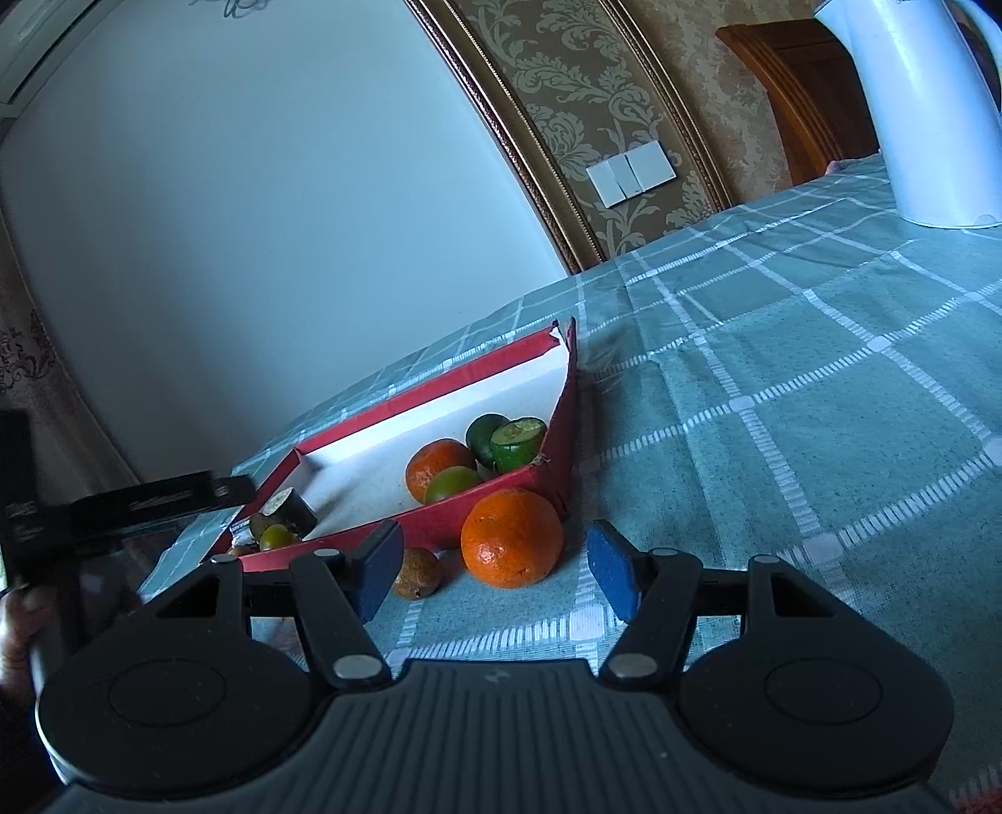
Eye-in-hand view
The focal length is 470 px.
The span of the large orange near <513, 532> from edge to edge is 4 centimeters.
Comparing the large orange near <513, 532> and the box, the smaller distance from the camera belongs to the large orange.
